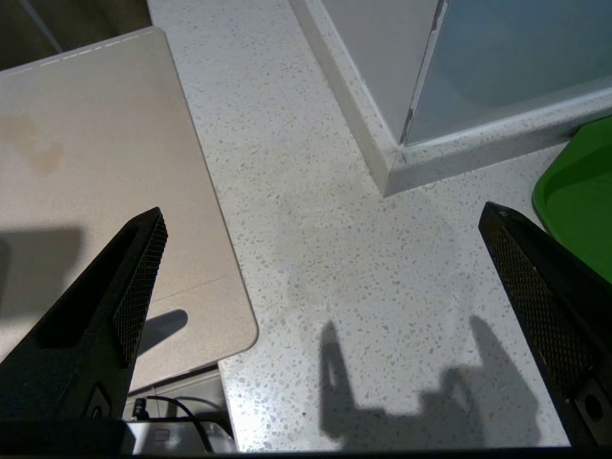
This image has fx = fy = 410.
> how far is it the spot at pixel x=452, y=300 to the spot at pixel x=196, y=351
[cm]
20.0 centimeters
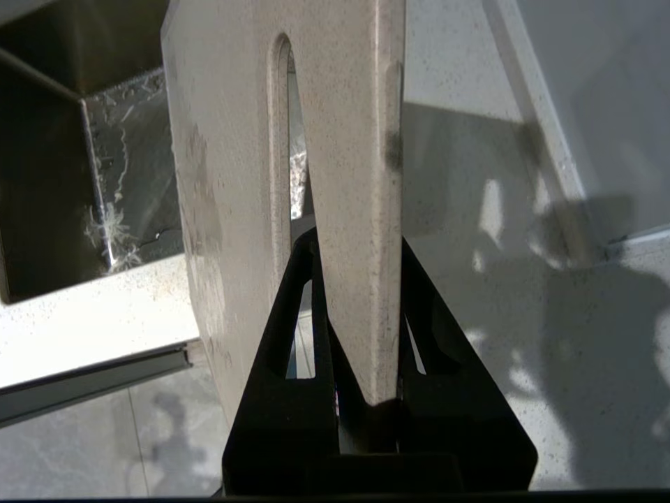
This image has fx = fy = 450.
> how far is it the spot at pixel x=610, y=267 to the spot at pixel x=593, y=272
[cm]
1.5 centimeters
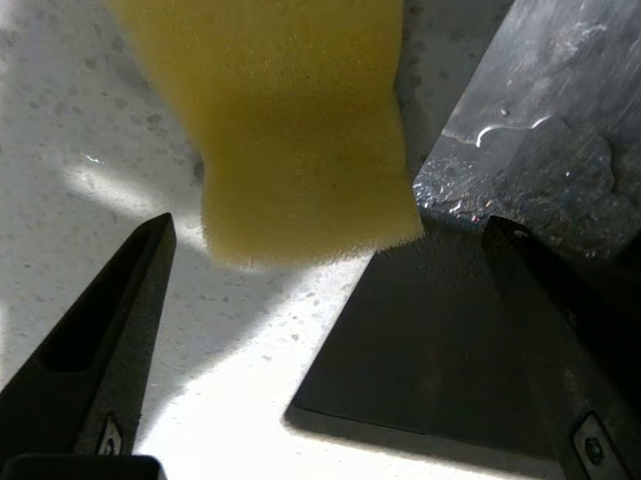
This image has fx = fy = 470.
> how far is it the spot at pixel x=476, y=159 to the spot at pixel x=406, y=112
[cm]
28.0 centimeters
